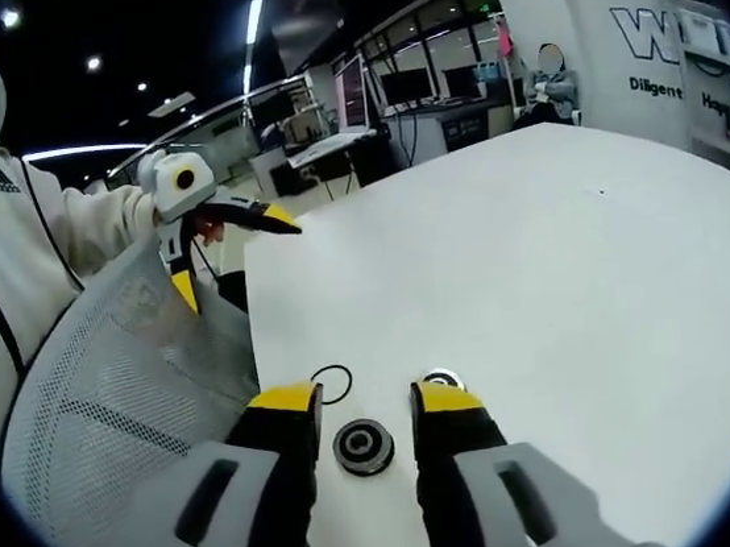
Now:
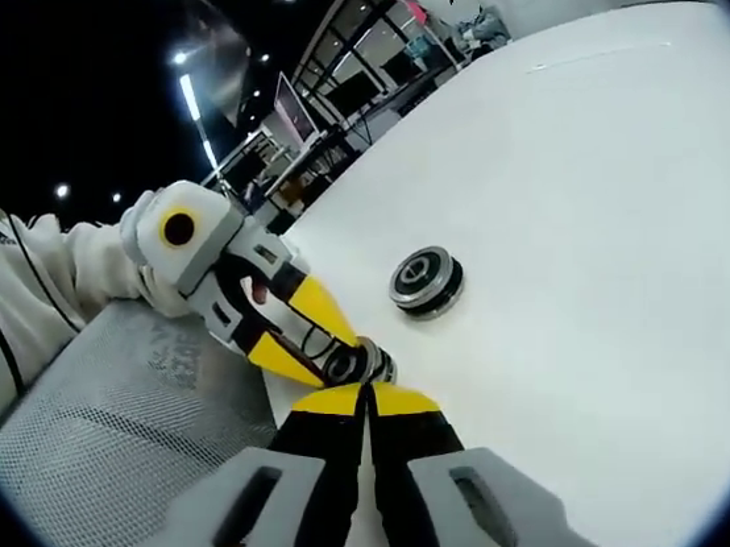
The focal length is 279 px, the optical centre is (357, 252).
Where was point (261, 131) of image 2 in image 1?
[303, 77]
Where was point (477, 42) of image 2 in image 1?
[545, 97]
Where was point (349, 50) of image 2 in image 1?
[420, 40]
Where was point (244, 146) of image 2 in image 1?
[280, 85]
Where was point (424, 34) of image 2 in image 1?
[499, 64]
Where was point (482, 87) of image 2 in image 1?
[540, 175]
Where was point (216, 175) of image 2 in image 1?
[243, 101]
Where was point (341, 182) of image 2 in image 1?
[371, 193]
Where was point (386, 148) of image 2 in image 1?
[427, 183]
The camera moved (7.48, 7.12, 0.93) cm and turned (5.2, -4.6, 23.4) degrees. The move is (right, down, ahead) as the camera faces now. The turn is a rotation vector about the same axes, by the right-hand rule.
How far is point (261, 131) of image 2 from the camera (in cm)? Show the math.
Same point in image 1: (303, 77)
Lens distortion: too large to triangulate
Depth by eye ≈ 468.8 cm
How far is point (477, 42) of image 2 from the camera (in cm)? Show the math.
Same point in image 1: (545, 97)
Lens distortion: too large to triangulate
Depth by eye ≈ 148.2 cm
